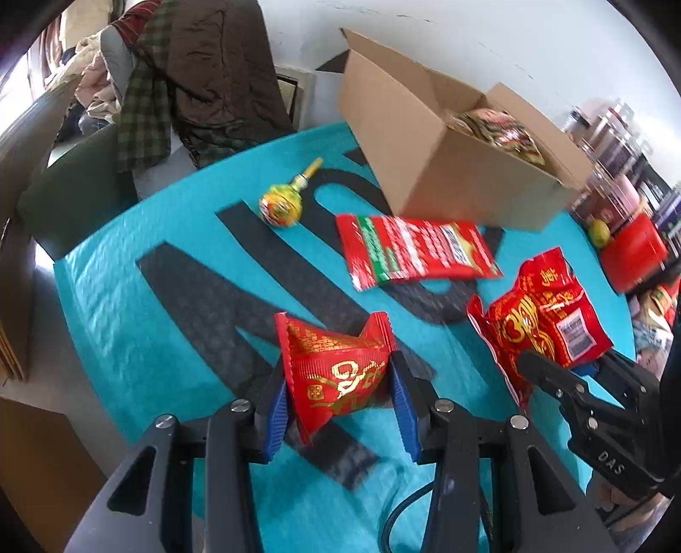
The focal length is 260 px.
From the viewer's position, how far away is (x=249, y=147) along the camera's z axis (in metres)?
0.601

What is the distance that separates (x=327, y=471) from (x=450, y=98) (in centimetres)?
46.4

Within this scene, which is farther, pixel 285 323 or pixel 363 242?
pixel 363 242

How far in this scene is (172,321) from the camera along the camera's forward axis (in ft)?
0.374

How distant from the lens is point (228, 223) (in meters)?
0.154

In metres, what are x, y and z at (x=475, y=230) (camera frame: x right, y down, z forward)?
(0.123, -0.052, 0.211)

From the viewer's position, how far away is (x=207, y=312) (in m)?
0.124

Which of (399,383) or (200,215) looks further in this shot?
(200,215)

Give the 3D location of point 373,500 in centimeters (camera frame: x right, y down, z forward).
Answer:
(1.7, 10.7, 9.8)

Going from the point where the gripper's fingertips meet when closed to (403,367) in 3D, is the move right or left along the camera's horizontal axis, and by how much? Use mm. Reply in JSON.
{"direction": "right", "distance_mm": 26}

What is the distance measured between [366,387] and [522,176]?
193mm

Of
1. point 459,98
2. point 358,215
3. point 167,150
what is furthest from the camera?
point 167,150

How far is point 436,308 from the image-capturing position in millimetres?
165

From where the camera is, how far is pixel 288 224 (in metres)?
0.163

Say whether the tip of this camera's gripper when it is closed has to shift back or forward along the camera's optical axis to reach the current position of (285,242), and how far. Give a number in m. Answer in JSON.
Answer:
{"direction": "forward", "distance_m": 0.031}

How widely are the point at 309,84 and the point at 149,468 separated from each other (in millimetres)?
927

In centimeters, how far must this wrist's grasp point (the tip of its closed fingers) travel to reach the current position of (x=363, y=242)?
7.5

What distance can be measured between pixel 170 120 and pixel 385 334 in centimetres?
64.2

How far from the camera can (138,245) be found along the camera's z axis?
0.409 ft

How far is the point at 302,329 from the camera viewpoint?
0.328 ft

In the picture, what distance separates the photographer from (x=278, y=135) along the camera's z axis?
2.148 feet

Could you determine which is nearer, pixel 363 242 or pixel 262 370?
pixel 262 370

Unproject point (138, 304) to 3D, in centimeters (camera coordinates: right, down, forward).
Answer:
(-10.8, 0.9, 11.0)

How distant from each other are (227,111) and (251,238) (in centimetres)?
59.8

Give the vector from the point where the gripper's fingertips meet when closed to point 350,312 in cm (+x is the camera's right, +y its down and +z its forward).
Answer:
(0.6, -2.1, 1.9)

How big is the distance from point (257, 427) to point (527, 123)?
0.428 meters

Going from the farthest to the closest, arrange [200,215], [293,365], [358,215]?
[358,215], [200,215], [293,365]
